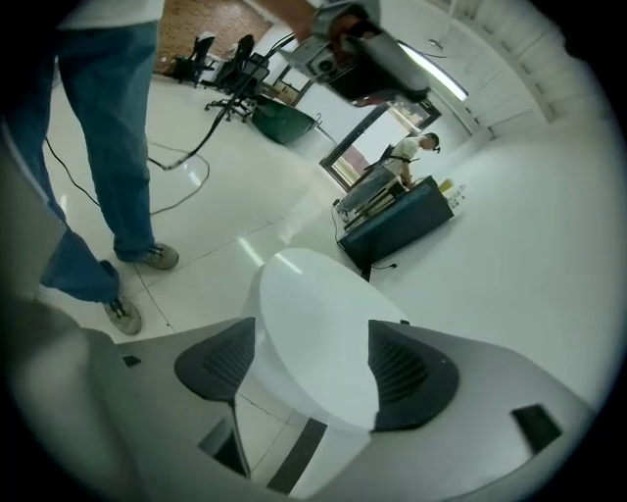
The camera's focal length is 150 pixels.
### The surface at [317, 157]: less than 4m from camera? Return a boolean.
True

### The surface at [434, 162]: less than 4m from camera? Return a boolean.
True

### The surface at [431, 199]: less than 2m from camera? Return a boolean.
True

